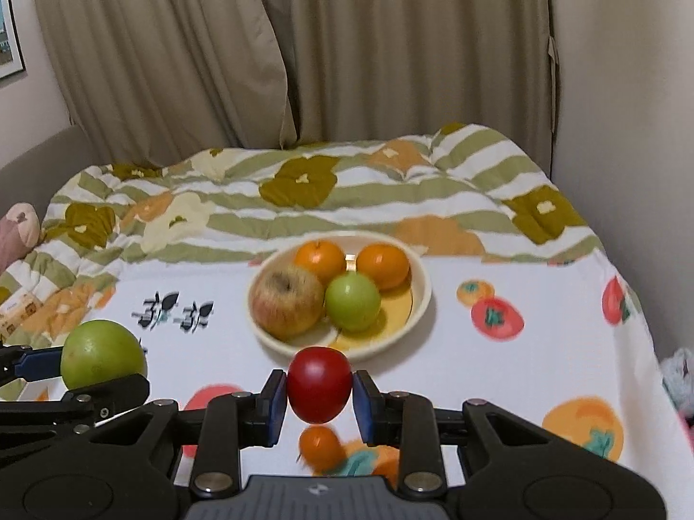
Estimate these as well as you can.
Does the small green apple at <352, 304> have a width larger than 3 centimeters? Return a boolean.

true

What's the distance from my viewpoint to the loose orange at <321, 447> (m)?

0.245 meters from the camera.

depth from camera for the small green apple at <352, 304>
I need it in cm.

33.2 centimeters.

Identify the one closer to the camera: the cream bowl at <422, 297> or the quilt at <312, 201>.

The nearer one is the cream bowl.

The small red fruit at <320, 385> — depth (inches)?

5.2 inches or so.

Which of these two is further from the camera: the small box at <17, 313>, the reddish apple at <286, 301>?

The small box is deeper.

